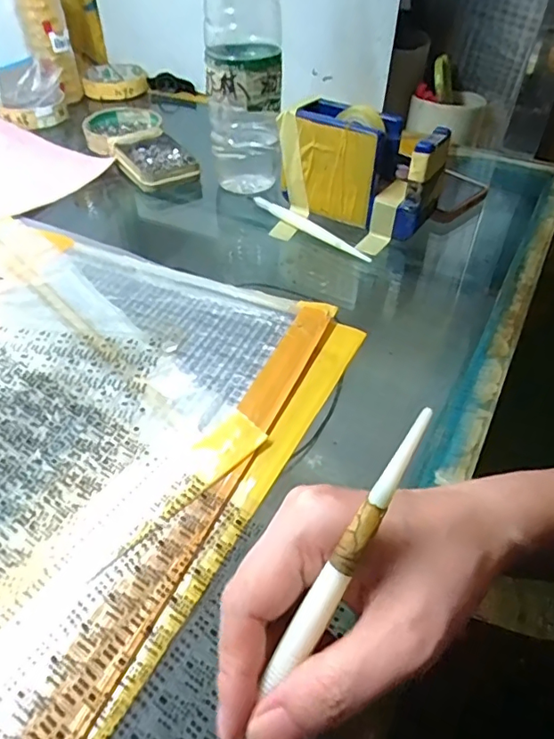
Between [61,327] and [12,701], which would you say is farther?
[61,327]

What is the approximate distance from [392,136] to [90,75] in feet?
1.73

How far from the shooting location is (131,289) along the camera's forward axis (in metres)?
0.38

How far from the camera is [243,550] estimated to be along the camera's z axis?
24.1cm

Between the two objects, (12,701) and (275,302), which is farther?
(275,302)

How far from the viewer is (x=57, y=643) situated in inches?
8.19

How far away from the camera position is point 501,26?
58.8 cm

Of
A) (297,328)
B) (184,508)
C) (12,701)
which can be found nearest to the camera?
(12,701)

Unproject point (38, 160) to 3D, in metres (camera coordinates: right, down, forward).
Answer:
(-0.251, -0.220, 0.548)

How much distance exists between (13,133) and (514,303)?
1.830 feet

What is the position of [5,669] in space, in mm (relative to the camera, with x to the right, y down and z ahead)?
(-105, 116, 201)

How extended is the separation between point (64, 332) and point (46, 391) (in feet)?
0.17

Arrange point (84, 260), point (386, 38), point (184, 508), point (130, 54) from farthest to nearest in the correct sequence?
point (130, 54) → point (386, 38) → point (84, 260) → point (184, 508)

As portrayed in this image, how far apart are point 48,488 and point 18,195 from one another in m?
0.34

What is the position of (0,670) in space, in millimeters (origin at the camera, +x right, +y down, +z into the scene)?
(-107, 116, 200)

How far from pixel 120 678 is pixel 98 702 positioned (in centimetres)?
1.0

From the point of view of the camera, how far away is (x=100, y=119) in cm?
60.5

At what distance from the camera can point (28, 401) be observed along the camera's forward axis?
29.8 centimetres

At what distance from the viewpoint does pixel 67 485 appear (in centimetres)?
25.8

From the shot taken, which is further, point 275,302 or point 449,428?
point 275,302

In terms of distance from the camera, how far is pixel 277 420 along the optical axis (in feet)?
0.95

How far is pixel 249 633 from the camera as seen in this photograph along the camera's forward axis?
0.570ft

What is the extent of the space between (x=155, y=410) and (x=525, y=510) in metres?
0.19
